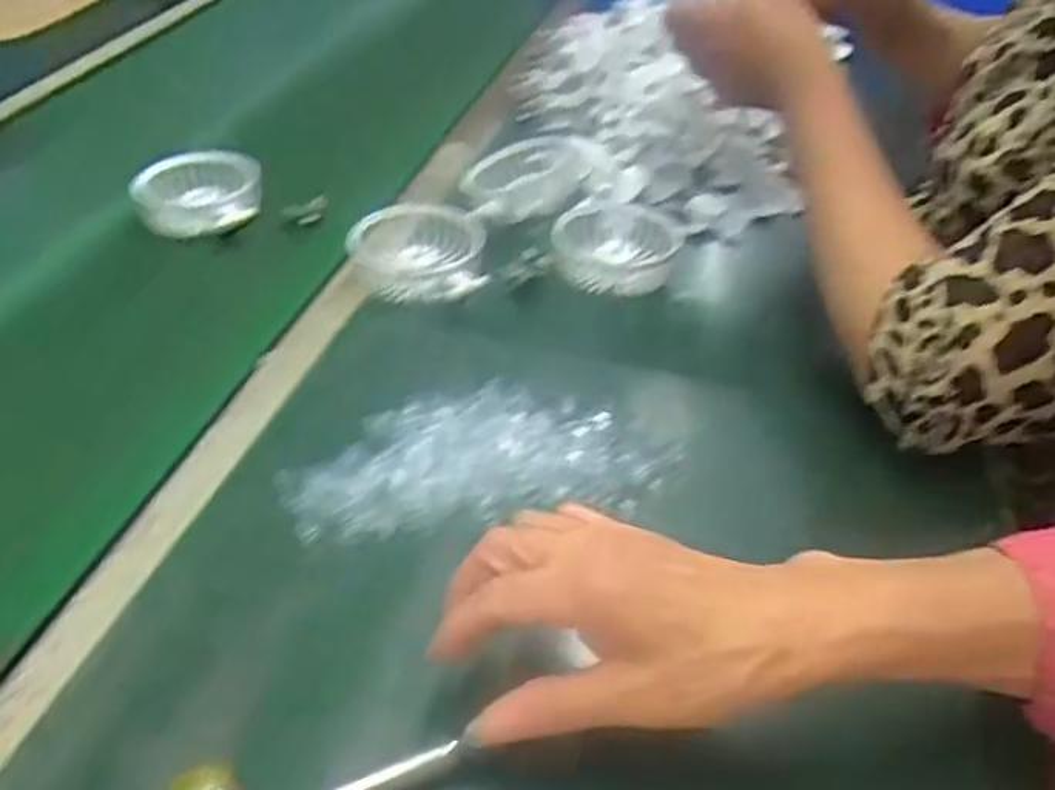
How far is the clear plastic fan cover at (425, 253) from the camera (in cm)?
62.8
